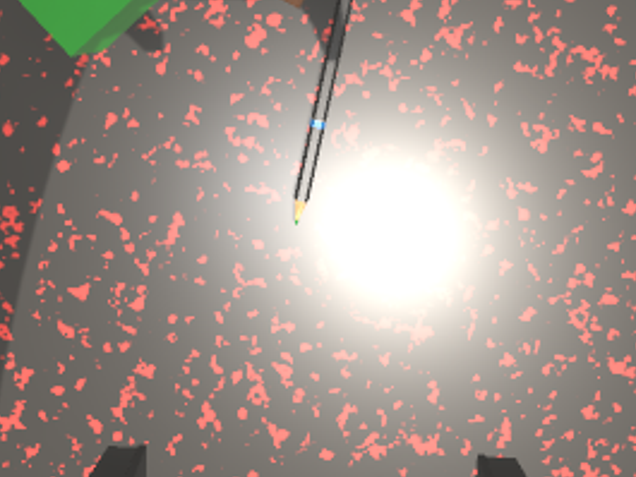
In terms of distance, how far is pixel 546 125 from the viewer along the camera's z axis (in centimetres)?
43.1

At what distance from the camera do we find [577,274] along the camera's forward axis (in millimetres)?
453

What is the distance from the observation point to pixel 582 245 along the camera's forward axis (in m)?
0.448

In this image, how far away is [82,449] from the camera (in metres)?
0.480

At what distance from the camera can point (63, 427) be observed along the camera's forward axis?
476 millimetres

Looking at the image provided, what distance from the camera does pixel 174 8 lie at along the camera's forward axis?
41.5 centimetres

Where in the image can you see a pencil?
(327,77)
